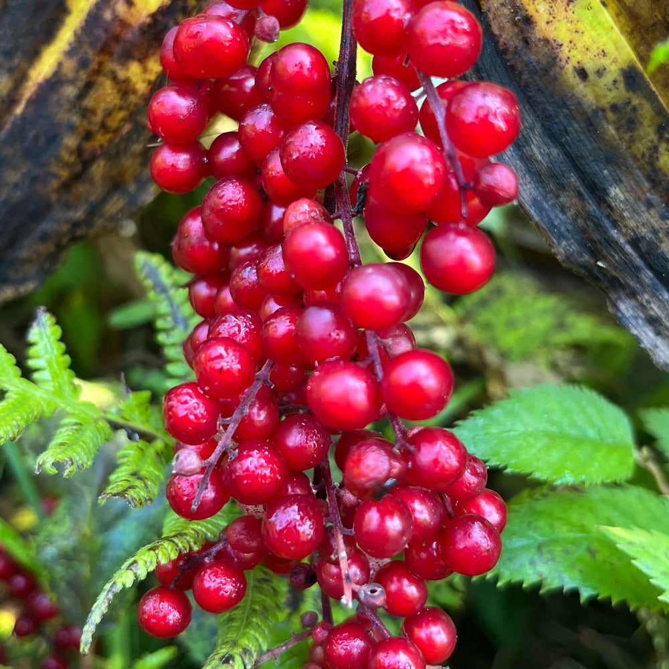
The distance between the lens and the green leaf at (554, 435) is 11 centimeters.
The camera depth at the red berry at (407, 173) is 7 centimeters.
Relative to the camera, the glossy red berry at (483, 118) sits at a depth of 7 centimeters.
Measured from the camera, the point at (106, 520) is 13 centimeters away.
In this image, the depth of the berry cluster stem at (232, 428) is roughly 8 centimeters.
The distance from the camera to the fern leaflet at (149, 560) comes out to 8 centimeters.
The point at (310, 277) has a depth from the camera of 7 centimeters.
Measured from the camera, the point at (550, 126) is 10 centimeters away.
